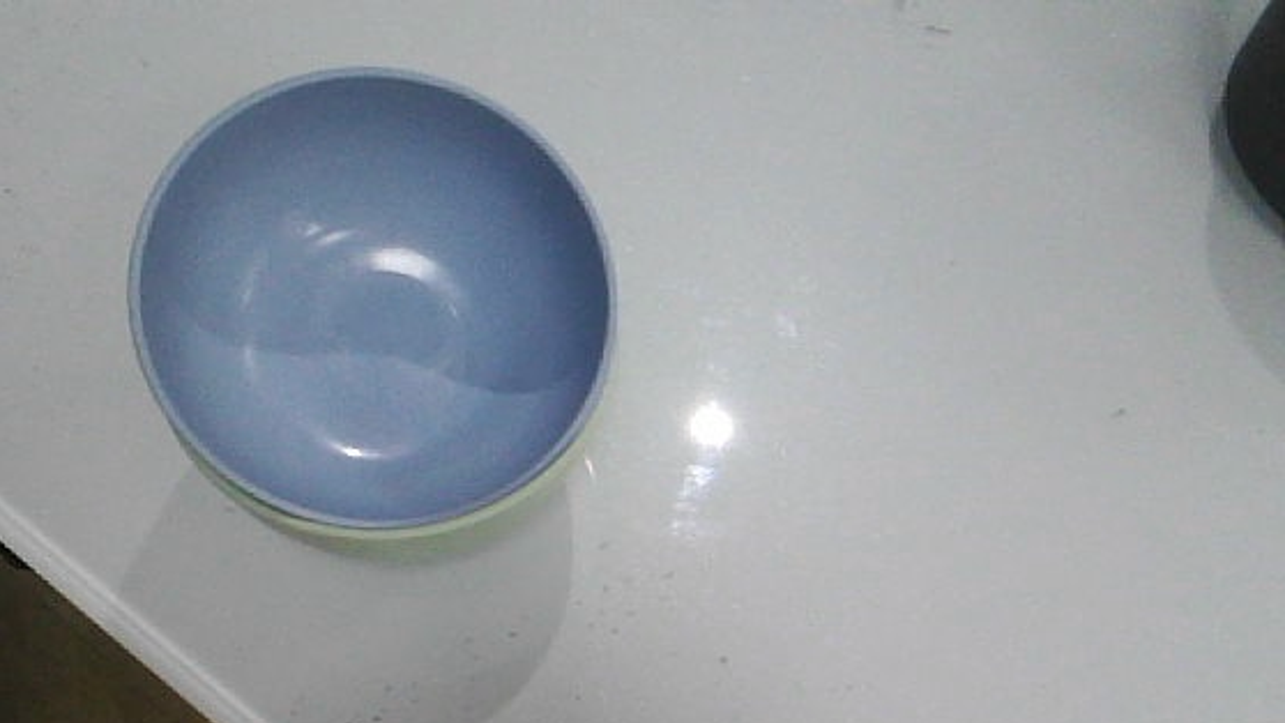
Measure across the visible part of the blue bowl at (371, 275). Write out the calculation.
Real size: about 13.4 cm
Edge pixels: (130, 302), (611, 302)
Size in pixels = 611 - 130 = 481 px
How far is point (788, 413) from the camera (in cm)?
39.2
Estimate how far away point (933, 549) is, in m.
0.37
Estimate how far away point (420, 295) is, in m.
0.38
